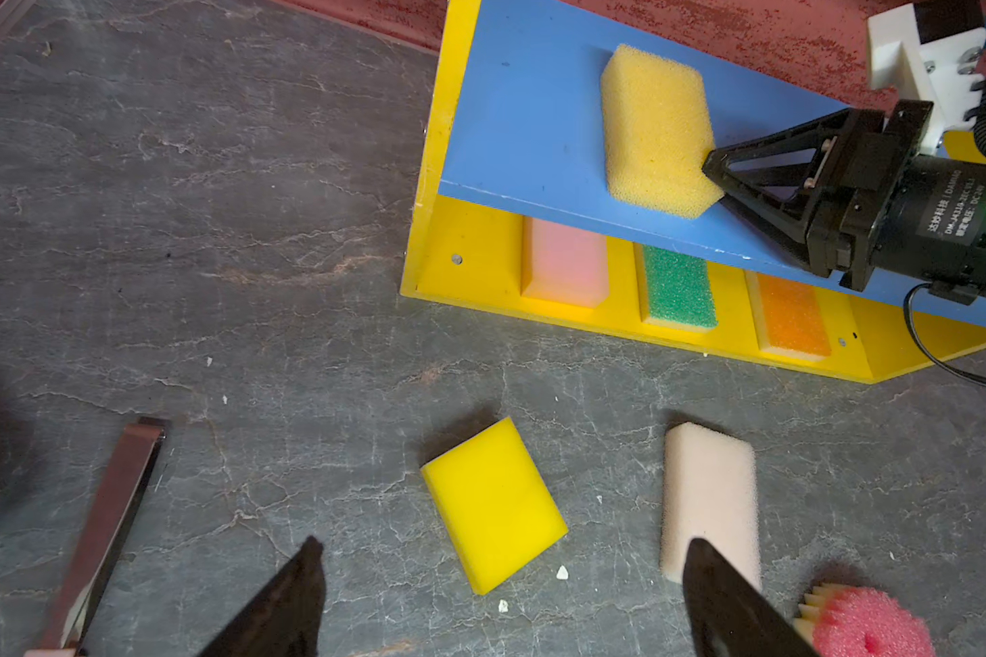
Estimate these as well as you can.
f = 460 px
As for the orange sponge at <786, 317> and the white sponge at <709, 472>, the farther away is the orange sponge.
As for the small yellow sponge at <660, 145> and the green sponge at <678, 305>, the farther away is the green sponge.
For the small yellow sponge at <660, 145>, the width is 3 in.
Measured point to point, the small yellow sponge at <660, 145> and the green sponge at <678, 305> are 7 in apart.
